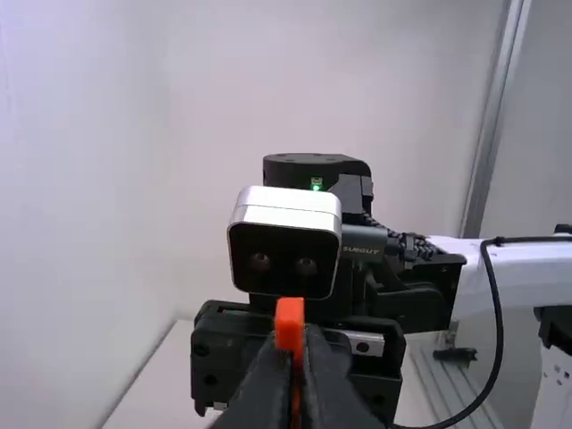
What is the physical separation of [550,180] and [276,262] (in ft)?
3.02

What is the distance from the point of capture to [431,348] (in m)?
0.94

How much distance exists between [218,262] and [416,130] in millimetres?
621

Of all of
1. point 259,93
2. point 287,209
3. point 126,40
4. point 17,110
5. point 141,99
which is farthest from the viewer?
point 259,93

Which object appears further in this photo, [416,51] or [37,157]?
[416,51]

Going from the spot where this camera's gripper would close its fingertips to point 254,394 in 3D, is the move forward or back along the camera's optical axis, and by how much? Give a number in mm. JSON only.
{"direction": "back", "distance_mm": 34}

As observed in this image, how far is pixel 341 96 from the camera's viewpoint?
830 mm

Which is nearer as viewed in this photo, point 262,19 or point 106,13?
point 106,13

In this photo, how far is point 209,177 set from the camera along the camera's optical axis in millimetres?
908

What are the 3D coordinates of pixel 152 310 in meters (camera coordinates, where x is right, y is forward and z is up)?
(-0.360, 0.885, -0.236)

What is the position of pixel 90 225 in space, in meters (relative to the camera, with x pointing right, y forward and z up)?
(-0.369, 0.630, -0.014)

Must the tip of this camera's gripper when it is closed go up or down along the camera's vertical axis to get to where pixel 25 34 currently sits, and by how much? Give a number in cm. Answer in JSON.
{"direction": "up", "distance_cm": 28.5}

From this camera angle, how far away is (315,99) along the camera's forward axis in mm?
838

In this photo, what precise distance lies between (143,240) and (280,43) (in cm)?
56.5

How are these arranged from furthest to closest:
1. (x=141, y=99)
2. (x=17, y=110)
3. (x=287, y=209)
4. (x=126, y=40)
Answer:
(x=141, y=99) > (x=126, y=40) > (x=17, y=110) > (x=287, y=209)

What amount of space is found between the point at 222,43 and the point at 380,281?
30.40 inches

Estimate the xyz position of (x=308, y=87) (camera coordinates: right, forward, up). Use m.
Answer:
(0.036, 0.831, 0.312)

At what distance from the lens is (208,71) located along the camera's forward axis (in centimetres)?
84.0

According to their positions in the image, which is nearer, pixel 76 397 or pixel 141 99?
pixel 76 397

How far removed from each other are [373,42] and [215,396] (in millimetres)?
823

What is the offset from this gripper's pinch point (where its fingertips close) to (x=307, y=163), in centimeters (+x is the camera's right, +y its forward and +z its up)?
(0.8, 10.9, 6.6)

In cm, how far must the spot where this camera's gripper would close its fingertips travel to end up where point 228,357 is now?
7.3

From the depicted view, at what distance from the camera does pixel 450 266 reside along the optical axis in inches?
9.88

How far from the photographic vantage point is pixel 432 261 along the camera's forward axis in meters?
0.25

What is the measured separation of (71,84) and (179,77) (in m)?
0.32

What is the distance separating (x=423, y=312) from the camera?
241 mm

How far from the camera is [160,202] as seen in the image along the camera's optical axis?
35.49 inches
